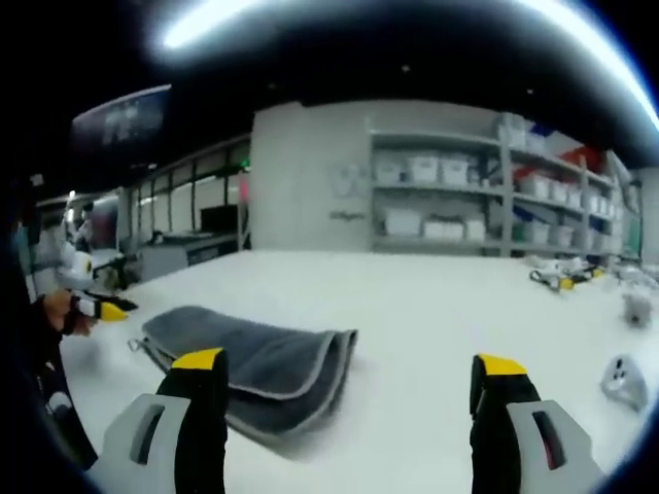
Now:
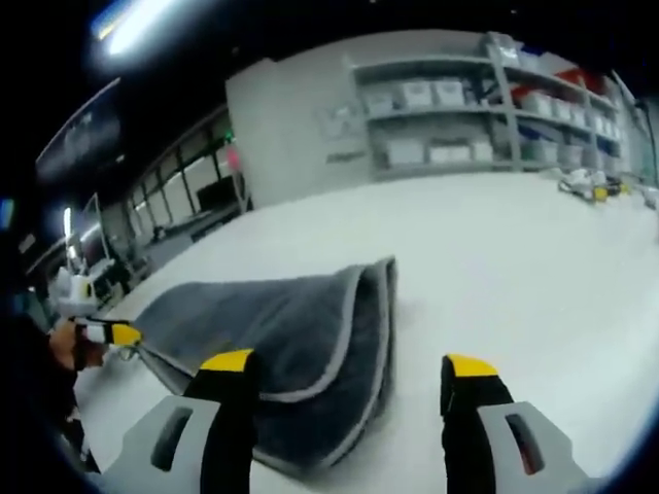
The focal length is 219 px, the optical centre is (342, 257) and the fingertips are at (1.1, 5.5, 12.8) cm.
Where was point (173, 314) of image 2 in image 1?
[184, 332]
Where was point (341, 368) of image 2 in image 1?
[311, 388]
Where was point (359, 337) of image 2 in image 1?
[324, 373]
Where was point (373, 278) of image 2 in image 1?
[338, 341]
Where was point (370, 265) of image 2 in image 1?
[340, 332]
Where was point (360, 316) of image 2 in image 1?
[327, 361]
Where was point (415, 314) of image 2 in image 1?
[369, 369]
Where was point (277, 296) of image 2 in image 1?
[274, 338]
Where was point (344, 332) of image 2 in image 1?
[316, 368]
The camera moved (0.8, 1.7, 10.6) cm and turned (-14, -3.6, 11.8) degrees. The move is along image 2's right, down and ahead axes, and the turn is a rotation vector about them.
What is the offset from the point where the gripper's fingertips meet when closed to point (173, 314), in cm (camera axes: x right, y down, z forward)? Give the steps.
In image 1: (184, 332)
Lens distortion: too large to triangulate
Estimated depth ≈ 21.5 cm
Right of the camera ≈ -22.1 cm
Down from the camera ≈ 7.4 cm
From the fingertips = (right, down, depth) - fingertips = (-22.1, 7.4, 21.5) - (1.1, 5.5, 12.8) = (-23.2, 1.9, 8.7) cm
If I closed now, would that point be between the fingertips? no
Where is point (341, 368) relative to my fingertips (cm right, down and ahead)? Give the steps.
In image 1: (311, 388)
Lens distortion: too large to triangulate
Estimated depth ≈ 11.6 cm
Right of the camera ≈ 0.0 cm
Down from the camera ≈ 6.5 cm
From the fingertips = (right, down, depth) - fingertips = (0.0, 6.5, 11.6) - (1.1, 5.5, 12.8) = (-1.1, 1.0, -1.2) cm
If I closed now, would that point be between the fingertips? yes
